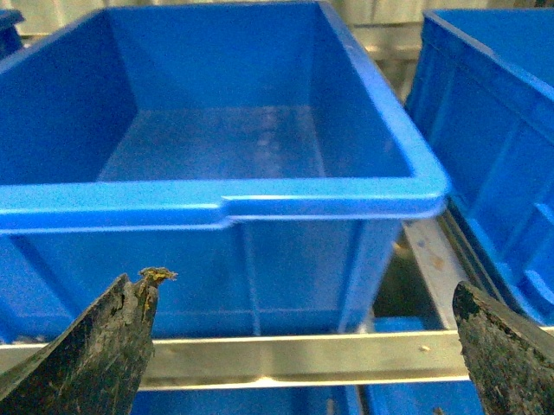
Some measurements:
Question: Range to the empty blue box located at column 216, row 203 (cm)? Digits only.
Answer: 15.9

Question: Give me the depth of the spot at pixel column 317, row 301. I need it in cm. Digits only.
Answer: 24.9

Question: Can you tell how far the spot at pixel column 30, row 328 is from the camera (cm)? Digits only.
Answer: 25.8

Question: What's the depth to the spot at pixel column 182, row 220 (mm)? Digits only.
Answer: 161

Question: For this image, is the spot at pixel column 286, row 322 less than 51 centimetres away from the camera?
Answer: yes

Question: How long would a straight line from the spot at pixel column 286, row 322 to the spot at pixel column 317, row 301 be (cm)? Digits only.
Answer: 3.5

